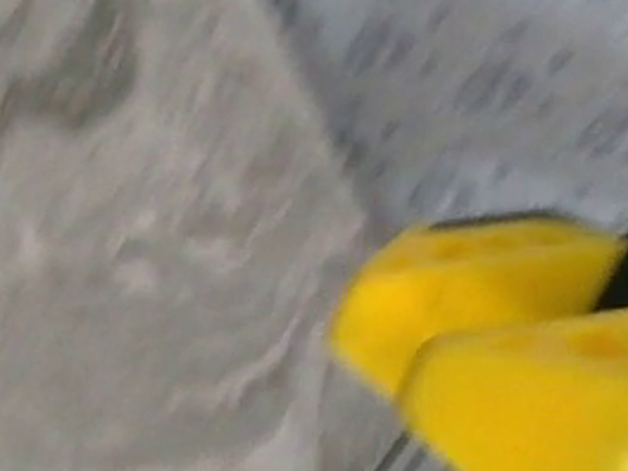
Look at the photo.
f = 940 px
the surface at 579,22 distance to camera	64.0 cm
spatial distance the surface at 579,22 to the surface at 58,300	38.2 cm
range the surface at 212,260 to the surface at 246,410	9.0 cm
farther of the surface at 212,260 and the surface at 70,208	the surface at 212,260
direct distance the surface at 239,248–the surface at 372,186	20.1 cm
